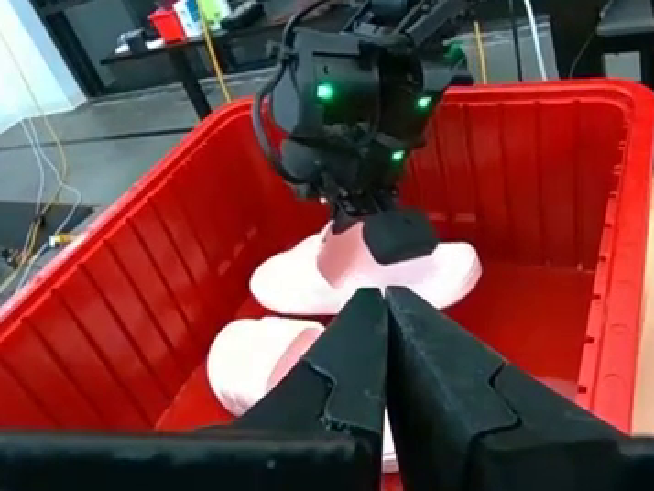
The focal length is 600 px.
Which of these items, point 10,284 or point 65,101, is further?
point 65,101

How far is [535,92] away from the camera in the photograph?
20.99 inches

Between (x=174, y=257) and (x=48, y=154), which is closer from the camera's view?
(x=174, y=257)

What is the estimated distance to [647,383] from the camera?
1.637 feet

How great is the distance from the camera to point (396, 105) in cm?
46.4

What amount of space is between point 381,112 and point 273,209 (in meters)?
0.309

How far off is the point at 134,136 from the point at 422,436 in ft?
13.403

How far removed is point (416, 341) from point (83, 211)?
336.9 cm

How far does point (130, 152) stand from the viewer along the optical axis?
3.648 metres

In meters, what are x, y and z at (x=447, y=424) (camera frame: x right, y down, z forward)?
(0.013, 0.019, 0.064)

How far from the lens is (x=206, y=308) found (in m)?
0.669

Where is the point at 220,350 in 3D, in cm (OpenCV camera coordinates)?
(-10.9, 10.7, 61.0)

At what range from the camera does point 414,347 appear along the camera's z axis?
8.1 cm

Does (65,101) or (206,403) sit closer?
(206,403)

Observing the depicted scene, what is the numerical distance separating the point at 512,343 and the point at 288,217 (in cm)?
32.3

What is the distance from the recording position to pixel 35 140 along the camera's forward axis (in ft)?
14.816

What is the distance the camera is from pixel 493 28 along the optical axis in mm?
1081

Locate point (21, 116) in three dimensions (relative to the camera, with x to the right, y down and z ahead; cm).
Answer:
(-248.9, -105.0, 470.0)

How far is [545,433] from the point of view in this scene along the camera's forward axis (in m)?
0.060

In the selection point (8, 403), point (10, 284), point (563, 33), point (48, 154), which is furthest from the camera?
point (48, 154)

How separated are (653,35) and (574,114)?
0.514m

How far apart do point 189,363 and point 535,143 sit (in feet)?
1.385

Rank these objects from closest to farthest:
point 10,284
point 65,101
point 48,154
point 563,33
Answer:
1. point 563,33
2. point 10,284
3. point 48,154
4. point 65,101
